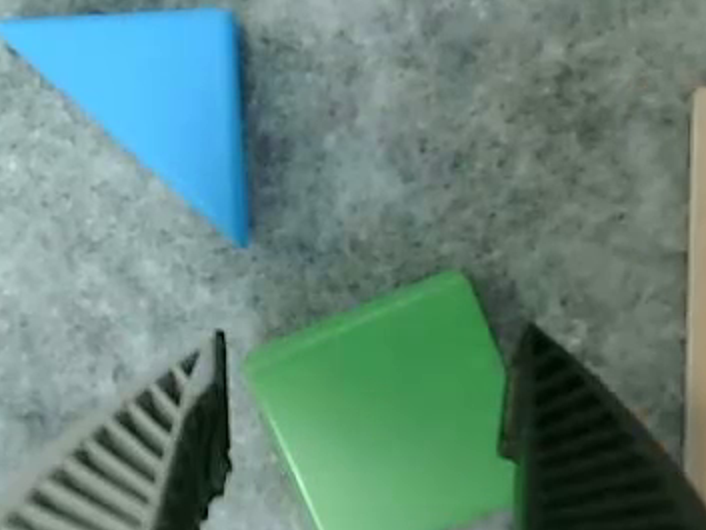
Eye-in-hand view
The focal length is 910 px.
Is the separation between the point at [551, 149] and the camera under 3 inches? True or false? false
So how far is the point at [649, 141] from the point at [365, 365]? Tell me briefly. Roughly 1.9 inches in a straight line.
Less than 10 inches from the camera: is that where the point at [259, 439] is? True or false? true
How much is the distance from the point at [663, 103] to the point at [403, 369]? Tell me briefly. Best guess: 2.0 inches.
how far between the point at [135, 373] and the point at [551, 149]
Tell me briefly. Best guess: 2.7 inches.
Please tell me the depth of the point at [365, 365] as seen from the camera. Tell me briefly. Approximately 4.8 inches.
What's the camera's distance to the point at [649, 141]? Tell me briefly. Looks like 4.9 inches.
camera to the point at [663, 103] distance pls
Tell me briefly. About 4.9 inches.
